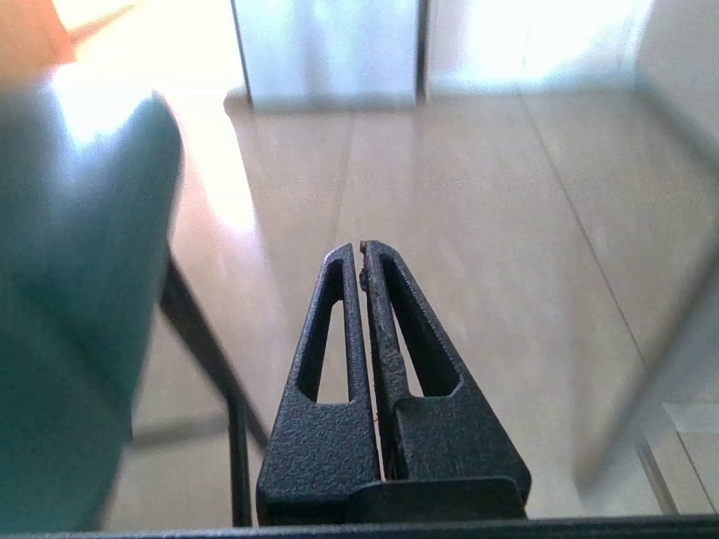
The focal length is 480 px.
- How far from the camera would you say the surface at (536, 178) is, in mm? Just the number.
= 1316
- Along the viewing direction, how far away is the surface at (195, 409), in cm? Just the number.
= 80
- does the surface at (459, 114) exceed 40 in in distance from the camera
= yes
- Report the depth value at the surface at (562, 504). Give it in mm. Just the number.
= 700
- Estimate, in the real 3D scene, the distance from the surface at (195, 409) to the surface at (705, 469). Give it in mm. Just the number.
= 786
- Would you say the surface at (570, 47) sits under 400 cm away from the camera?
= yes
